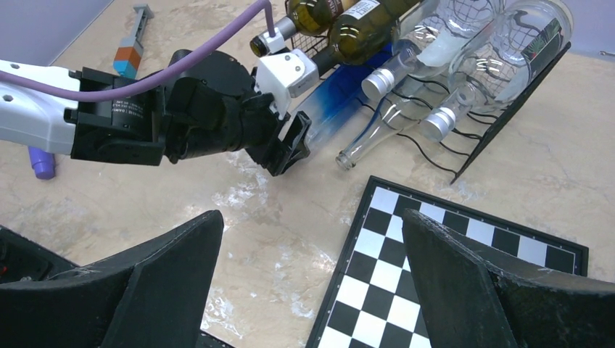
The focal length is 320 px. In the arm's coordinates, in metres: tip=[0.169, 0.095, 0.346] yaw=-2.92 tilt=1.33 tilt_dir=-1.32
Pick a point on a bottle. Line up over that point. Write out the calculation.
Bottle: at (507, 54)
Where the gripper would land: (332, 314)
Offset right in the picture ≈ 0.222 m
Offset up in the picture ≈ 0.262 m
Picture right, in the arm's axes = (cos(yaw), sin(yaw)) = (cos(-2.92), sin(-2.92)) = (-0.976, -0.220)
Picture up, in the arm's axes = (-sin(yaw), cos(yaw)) = (0.220, -0.976)
Move = offset right × picture right + offset up × picture up = 0.222 × (-0.976, -0.220) + 0.262 × (0.220, -0.976) = (-0.159, -0.305) m
Target = tip + move = (0.169, 0.095) + (-0.159, -0.305) = (0.010, -0.210) m
Distance to move = √((-0.159)² + (-0.305)²) = 0.344 m
Lined up already (within 0.02 m)? 0.344 ≥ 0.02, so no
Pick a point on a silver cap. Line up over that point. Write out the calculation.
Silver cap: at (378, 83)
Where the gripper would land: (332, 314)
Offset right in the picture ≈ 0.071 m
Offset up in the picture ≈ 0.250 m
Picture right, in the arm's axes = (cos(yaw), sin(yaw)) = (cos(-2.92), sin(-2.92)) = (-0.976, -0.220)
Picture up, in the arm's axes = (-sin(yaw), cos(yaw)) = (0.220, -0.976)
Move = offset right × picture right + offset up × picture up = 0.071 × (-0.976, -0.220) + 0.250 × (0.220, -0.976) = (-0.014, -0.260) m
Target = tip + move = (0.169, 0.095) + (-0.014, -0.260) = (0.155, -0.165) m
Distance to move = √((-0.014)² + (-0.260)²) = 0.260 m
Lined up already (within 0.02 m)? 0.260 ≥ 0.02, so no
